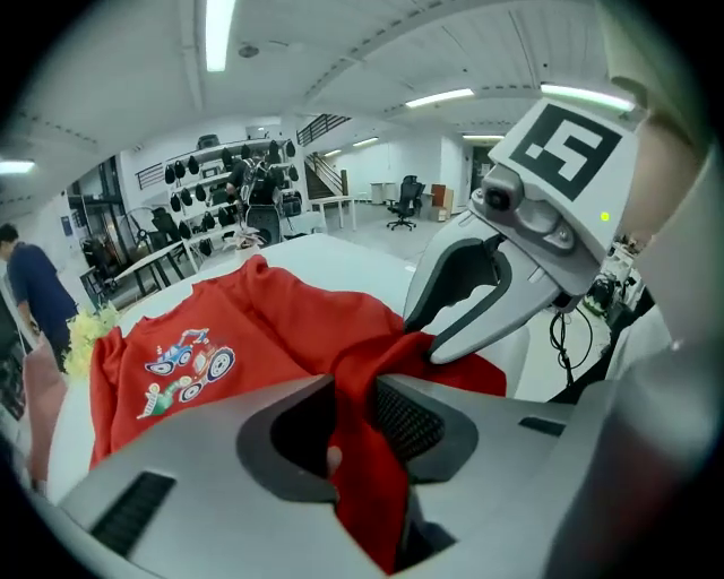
The depth of pixel (414, 187) is 3.01 m.
Measured from the camera, pixel (356, 232) is 3.51 m away.
For pixel (204, 262) versus pixel (438, 170), the deeper object is pixel (438, 170).
Pixel (235, 296) has a depth from the camera of 0.23 m.
From the viewpoint of this photo, pixel (500, 233) is 0.10 m away.
Pixel (465, 255) lies at roughly 0.12 m from the camera.
